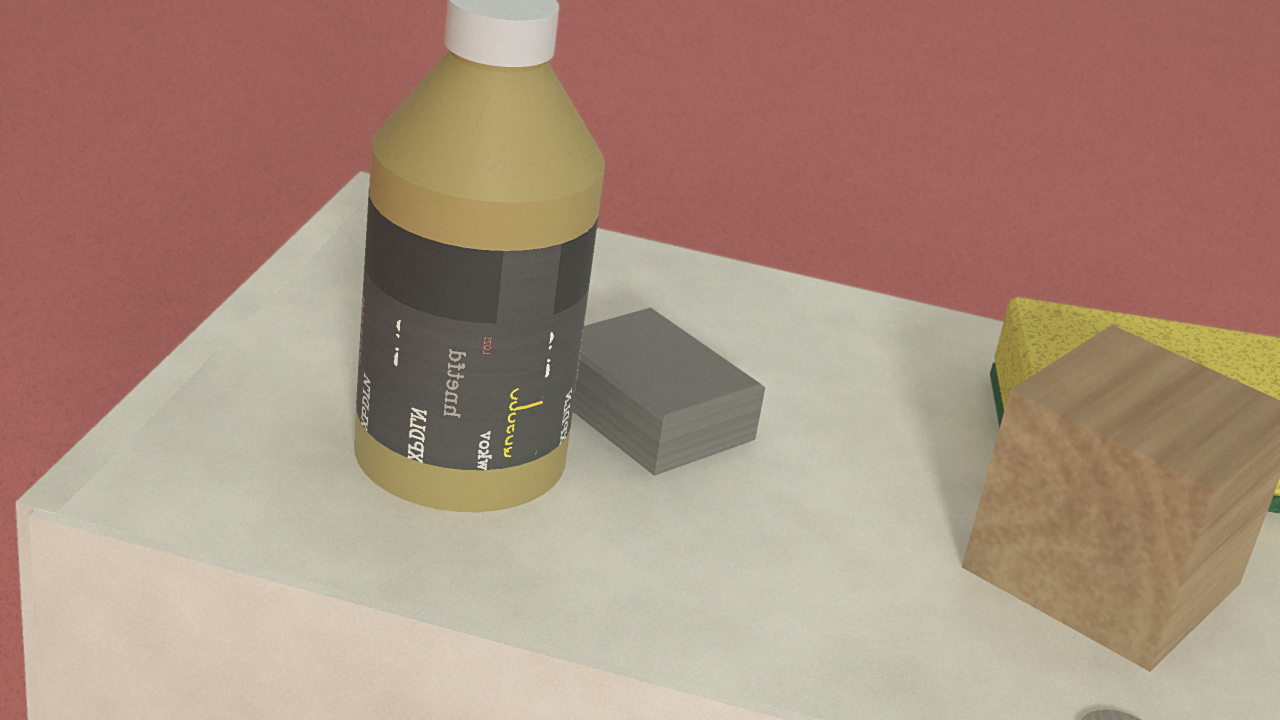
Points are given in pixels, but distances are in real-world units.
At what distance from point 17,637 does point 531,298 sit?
78.3 cm

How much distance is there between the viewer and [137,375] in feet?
4.710

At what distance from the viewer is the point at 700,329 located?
634mm

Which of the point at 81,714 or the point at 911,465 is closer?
the point at 81,714

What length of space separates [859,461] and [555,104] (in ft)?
0.546

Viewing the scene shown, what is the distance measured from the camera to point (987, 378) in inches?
24.82

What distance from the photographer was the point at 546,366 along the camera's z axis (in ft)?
1.652

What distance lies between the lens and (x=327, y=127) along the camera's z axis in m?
1.913

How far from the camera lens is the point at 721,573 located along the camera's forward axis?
20.03 inches

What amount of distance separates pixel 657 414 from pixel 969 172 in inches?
61.70

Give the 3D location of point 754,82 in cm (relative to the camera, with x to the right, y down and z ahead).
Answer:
(14.3, -34.7, 220.4)

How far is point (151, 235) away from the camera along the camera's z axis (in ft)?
5.403

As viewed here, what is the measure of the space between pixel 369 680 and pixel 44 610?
9.9 centimetres

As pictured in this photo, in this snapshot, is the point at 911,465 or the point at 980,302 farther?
the point at 980,302

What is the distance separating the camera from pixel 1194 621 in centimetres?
51.2

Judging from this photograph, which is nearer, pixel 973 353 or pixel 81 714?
pixel 81 714

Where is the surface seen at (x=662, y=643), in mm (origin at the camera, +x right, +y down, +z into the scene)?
(6, 77, 478)

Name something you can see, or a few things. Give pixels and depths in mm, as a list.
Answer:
- cube [1126,492]: 482 mm
- block [662,392]: 548 mm
